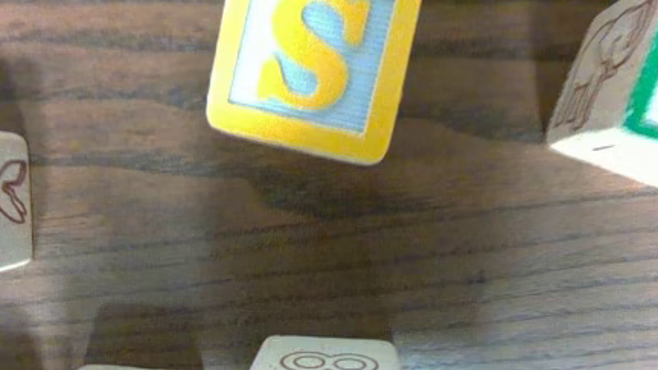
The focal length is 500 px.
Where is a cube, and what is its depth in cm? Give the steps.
Position in the image: (322, 11)
Edges: (220, 33), (403, 71)
Span in the image = √((403 - 220)² + (71 - 33)²) = 187 px
Actual span ≈ 3.0 cm
Depth = focal length × actual span / span in the image = 500 × 3.0 / 187 = 8.0 cm
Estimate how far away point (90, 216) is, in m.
0.11
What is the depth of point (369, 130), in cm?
7.9
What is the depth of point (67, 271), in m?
0.11
